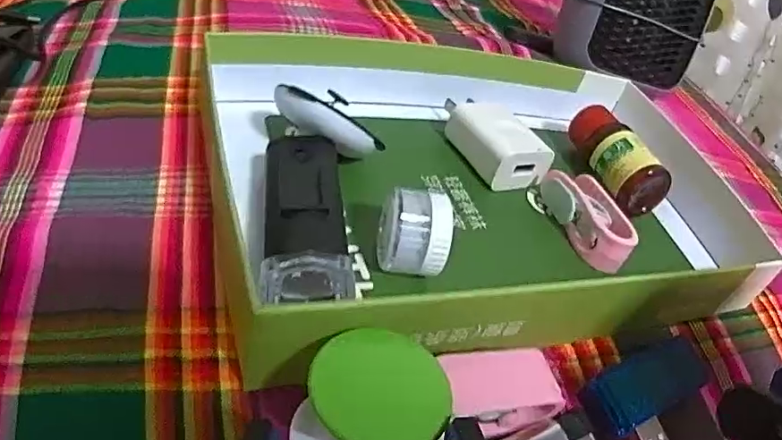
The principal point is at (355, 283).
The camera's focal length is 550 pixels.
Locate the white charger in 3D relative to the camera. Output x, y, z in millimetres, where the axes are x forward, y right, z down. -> (217, 57, -62)
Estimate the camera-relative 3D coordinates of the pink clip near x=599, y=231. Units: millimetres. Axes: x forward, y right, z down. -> (200, 94, -24)
